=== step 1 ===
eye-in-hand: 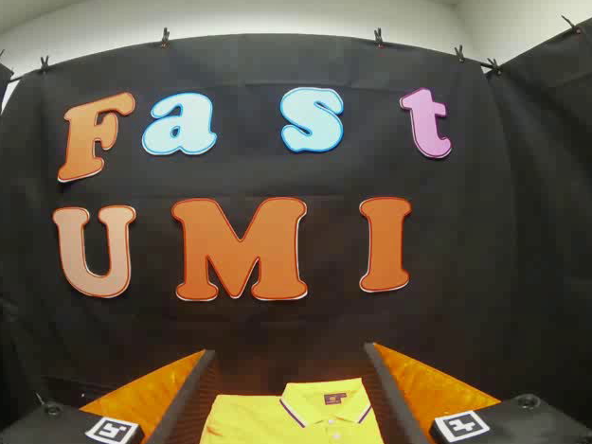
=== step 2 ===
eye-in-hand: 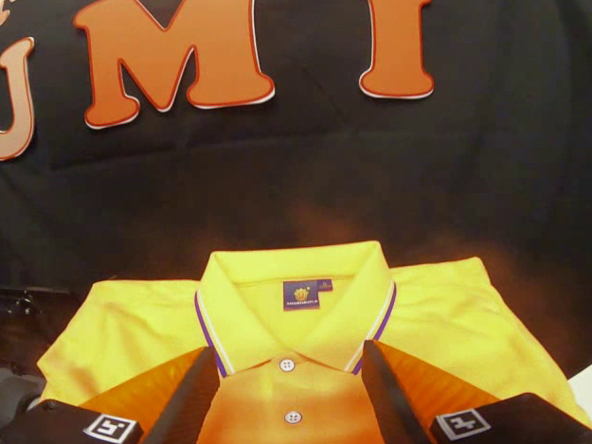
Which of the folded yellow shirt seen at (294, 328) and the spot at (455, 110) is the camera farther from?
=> The spot at (455, 110) sits farther back.
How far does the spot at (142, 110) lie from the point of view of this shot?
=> It's 485 mm away.
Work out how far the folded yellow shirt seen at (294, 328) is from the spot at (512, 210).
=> My estimate is 769 mm.
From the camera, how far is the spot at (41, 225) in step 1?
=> About 761 mm.
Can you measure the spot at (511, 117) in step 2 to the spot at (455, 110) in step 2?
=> Close to 178 mm.
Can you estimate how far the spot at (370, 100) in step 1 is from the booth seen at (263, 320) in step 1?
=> That's roughly 853 mm.
